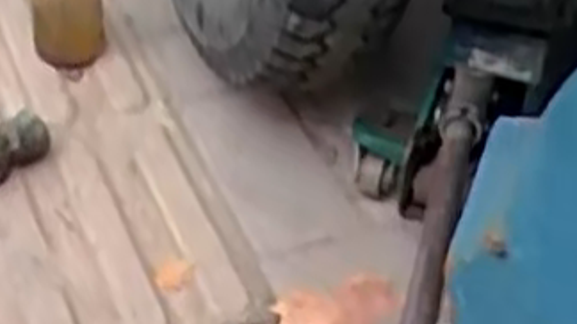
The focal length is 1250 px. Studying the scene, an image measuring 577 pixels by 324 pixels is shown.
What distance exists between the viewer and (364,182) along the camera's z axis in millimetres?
965

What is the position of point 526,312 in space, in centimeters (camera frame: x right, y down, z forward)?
(9.2, 5.8, 48.4)

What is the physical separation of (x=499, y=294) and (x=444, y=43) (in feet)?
1.553

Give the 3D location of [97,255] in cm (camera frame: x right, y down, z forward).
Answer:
(-14.2, 6.9, 91.9)

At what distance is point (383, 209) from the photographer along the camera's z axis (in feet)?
3.100

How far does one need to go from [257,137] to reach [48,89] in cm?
18.9

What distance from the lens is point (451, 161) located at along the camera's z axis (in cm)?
78.6

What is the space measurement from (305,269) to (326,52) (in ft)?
0.534

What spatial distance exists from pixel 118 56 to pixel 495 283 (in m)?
0.648

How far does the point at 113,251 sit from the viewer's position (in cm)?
92.2

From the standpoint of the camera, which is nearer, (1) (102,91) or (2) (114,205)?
(2) (114,205)

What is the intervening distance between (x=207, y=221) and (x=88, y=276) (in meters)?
0.103

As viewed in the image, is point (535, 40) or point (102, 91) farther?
point (102, 91)

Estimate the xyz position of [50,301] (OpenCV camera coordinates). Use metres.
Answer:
(-0.170, 0.100, 0.888)

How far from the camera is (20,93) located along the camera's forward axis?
1056 mm

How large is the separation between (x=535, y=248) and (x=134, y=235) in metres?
0.510

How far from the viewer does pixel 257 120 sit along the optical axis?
104.6 cm

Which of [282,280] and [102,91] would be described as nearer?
[282,280]

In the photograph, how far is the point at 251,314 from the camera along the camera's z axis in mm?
872

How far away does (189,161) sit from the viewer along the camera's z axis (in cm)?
100.3

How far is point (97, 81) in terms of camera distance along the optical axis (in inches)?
41.97
